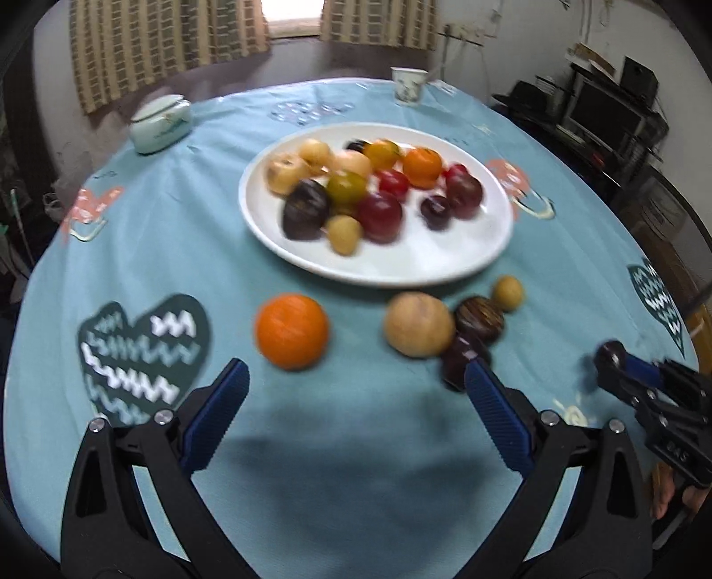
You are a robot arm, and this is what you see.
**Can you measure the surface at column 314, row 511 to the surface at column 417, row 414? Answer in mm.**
83

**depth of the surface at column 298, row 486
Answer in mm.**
116

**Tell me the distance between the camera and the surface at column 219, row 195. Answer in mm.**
267

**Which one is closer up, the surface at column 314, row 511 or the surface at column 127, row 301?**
surface at column 314, row 511

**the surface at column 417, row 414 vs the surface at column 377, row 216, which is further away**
surface at column 377, row 216

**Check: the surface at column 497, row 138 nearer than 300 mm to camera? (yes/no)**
no

